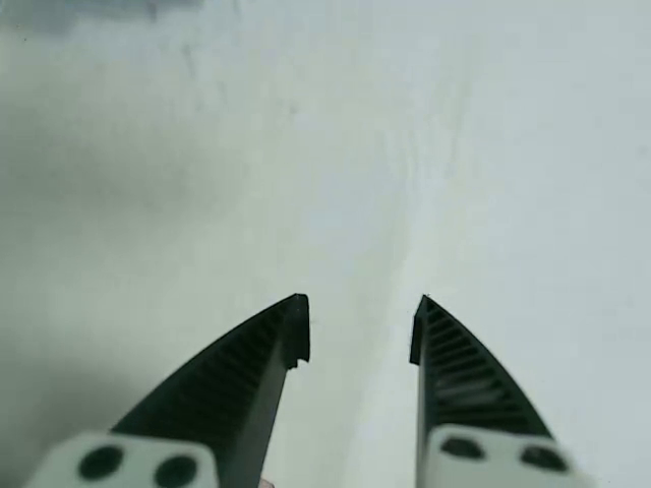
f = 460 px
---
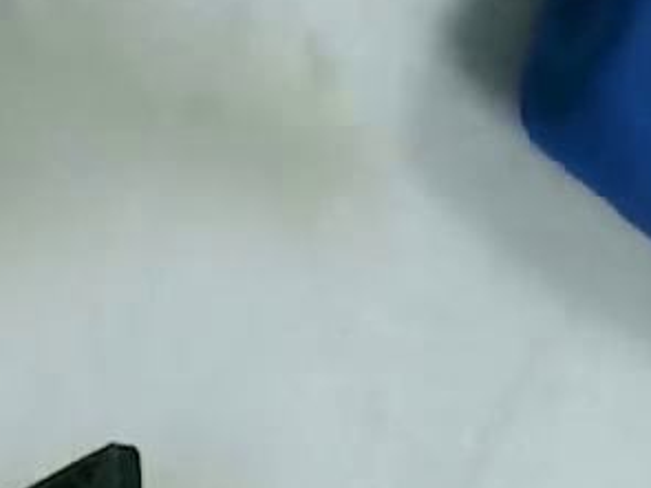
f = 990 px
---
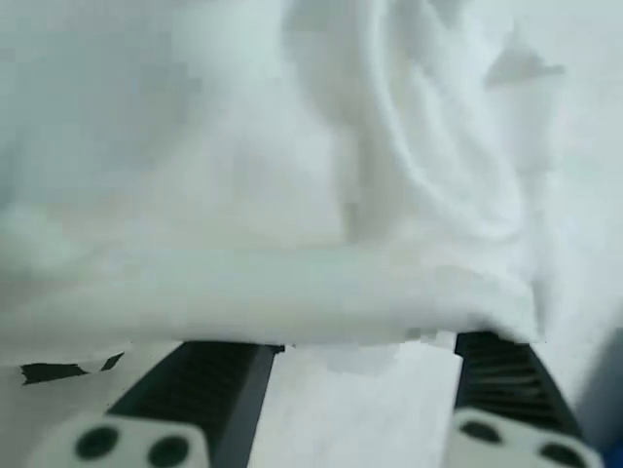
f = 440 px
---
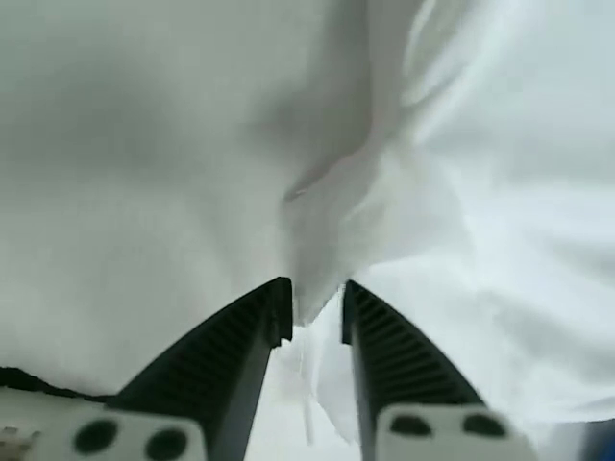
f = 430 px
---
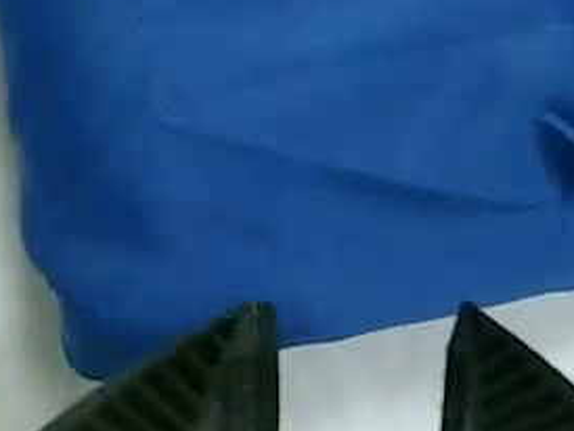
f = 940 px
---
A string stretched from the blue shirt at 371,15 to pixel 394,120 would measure 2.1 centimeters.
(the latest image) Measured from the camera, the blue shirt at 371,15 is 17.8 centimeters away.
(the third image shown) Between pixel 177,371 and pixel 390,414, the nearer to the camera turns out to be pixel 177,371.
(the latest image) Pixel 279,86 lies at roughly 17.4 centimeters from the camera.
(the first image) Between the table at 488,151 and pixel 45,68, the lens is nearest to pixel 45,68.
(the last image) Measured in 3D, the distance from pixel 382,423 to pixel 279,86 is 7.0 centimeters.
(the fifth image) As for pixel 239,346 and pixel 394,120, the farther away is pixel 394,120.
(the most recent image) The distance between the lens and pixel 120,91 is 17.4 centimeters.
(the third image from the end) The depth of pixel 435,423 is 16.4 centimeters.
